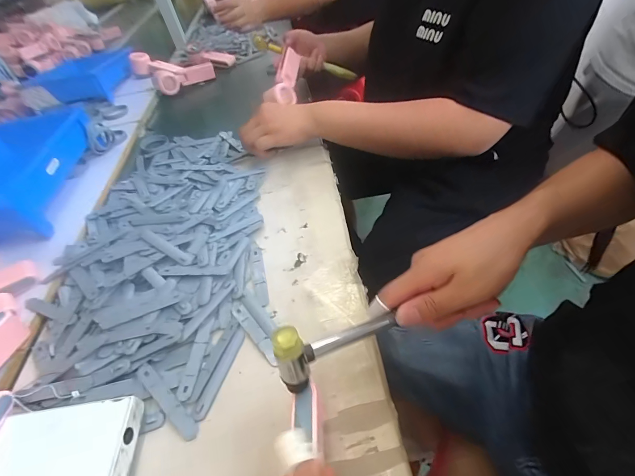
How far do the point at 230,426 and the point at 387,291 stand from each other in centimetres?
19.9

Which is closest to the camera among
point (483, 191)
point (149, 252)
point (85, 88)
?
point (149, 252)

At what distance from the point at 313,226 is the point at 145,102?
71.6 cm

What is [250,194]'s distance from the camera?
0.541m

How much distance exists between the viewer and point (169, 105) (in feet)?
2.987

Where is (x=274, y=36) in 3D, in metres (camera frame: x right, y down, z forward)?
(-0.150, -0.697, 1.123)

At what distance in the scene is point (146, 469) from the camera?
0.971 feet

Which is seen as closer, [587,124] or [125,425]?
[125,425]

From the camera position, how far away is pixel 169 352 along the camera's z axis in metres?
0.366

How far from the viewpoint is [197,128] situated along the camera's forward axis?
1024mm

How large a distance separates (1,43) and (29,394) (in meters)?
1.661

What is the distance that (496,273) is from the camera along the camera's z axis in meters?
0.267

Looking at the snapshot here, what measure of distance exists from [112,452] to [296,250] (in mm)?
282

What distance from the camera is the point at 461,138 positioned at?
1.795ft

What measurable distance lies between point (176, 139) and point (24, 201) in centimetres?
31.0

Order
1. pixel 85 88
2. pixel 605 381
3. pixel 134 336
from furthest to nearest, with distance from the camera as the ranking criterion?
pixel 85 88
pixel 134 336
pixel 605 381

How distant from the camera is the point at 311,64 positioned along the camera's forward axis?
2.422 feet

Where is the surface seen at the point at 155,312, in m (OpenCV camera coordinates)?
(-0.191, 0.087, 0.382)

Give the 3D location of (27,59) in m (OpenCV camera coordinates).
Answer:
(-1.140, -0.702, 1.278)

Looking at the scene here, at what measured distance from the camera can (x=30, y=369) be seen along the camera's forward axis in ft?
1.211

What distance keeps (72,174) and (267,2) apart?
693 mm

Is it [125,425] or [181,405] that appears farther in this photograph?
[181,405]

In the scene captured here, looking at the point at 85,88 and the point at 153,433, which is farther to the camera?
the point at 85,88
